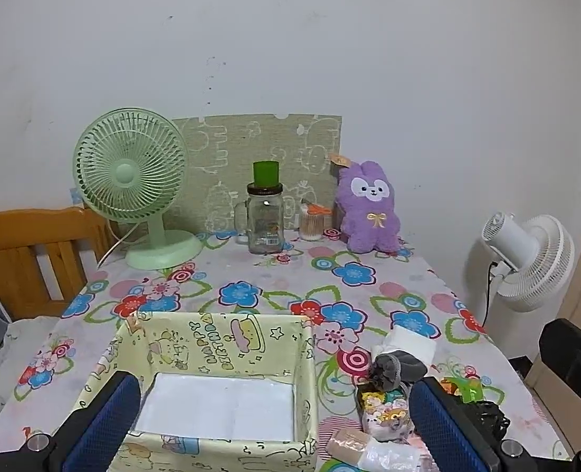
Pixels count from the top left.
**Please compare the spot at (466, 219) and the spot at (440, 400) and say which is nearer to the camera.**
the spot at (440, 400)

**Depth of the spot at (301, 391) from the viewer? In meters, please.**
0.271 m

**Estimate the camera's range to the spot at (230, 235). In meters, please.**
0.770 m

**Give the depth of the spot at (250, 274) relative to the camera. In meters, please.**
0.599 m

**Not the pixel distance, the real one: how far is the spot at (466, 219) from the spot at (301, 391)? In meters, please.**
0.806 m

